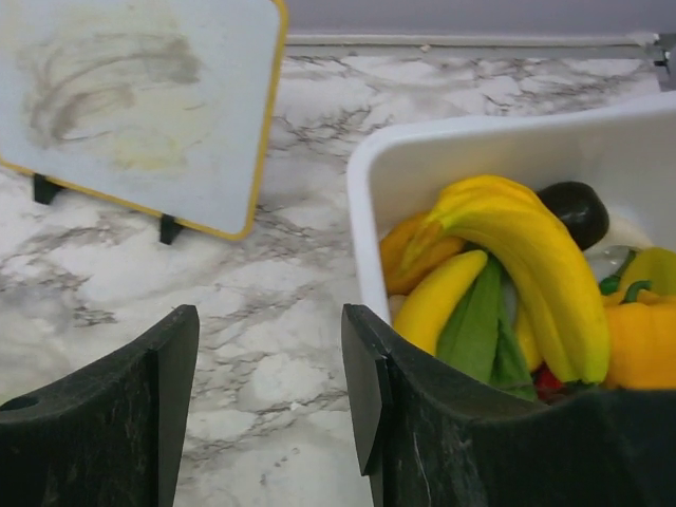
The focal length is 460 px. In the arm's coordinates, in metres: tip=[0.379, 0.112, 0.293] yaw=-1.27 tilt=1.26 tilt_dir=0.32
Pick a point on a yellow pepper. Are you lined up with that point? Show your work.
Yellow pepper: at (656, 327)
Going straight down, the gripper lands at: (303, 393)
Error right in the image ≈ 0.251 m
Error up in the image ≈ 0.029 m
Image right, in the arm's axes = (cos(yaw), sin(yaw)) = (cos(-1.27), sin(-1.27)) = (0.296, -0.955)
Image up, in the arm's axes = (-sin(yaw), cos(yaw)) = (0.955, 0.296)
Move = error right × image right + error up × image up = 0.251 × (0.296, -0.955) + 0.029 × (0.955, 0.296) = (0.102, -0.231) m
New position = tip + move = (0.379, 0.112) + (0.102, -0.231) = (0.481, -0.119) m
Distance to move = √(0.102² + (-0.231)²) = 0.253 m
Lined up (within 0.02 m)? 0.253 ≥ 0.02, so no
